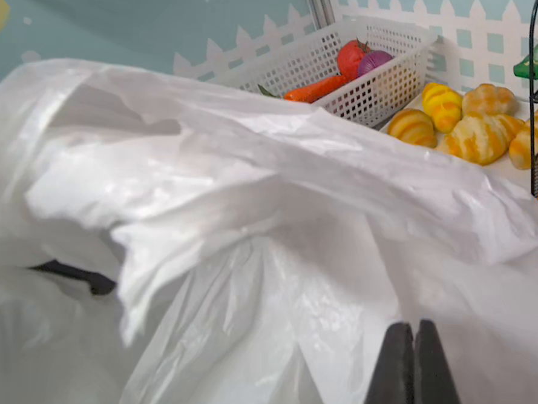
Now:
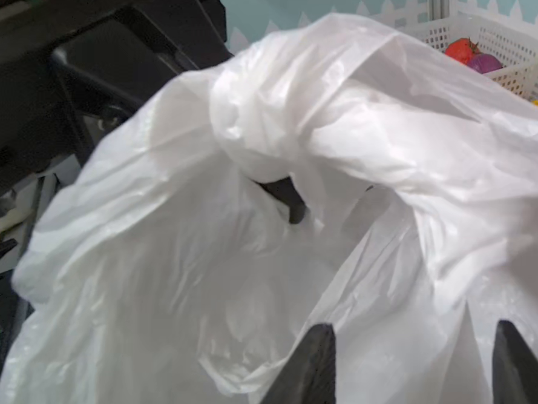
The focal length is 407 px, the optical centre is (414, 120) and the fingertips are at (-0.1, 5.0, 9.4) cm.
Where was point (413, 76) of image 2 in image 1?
[150, 104]
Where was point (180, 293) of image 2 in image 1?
out of view
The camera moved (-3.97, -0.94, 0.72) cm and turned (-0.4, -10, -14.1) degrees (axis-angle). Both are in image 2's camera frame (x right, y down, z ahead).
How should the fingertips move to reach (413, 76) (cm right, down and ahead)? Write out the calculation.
In image 1: (150, 104)
Lens distortion: small
Corrected for the turn = (150, 104) rotated by (0.4, 10, 14.1) degrees = (251, 53)
Parallax in x = 251 - 413 = -162 px
Pixels from centre = 251 - 414 = -163 px
Depth = (focal length · move right - pixels from centre · move ahead) / parallax = (407 · (-3.97) - (-163) · 0.72) / (-162) = (-1615.79 - (-117.36)) / (-162) = -1498.43 / (-162) = 9.2 cm
Right of the camera = (x - centre x) · depth / focal length = (413 - 414) · 9.2 / 407 = 0.0 cm
Down from the camera = (y - centre y) · depth / focal length = (76 - 120) · 9.2 / 407 = -1.0 cm
Offset = (right, down, depth) - fingertips = (0.0, -1.0, 9.2) - (-0.1, 5.0, 9.4) = (0.1, -6.0, -0.2) cm
Between the fingers? no
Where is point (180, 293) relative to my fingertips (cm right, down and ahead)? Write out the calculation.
In image 1: out of view, so can't triangulate
Depth ≈ 11.6 cm
Right of the camera ≈ -6.7 cm
Down from the camera ≈ 4.6 cm
Offset = (right, down, depth) - fingertips = (-6.7, 4.6, 11.6) - (-0.1, 5.0, 9.4) = (-6.6, -0.4, 2.2) cm
Between the fingers? no
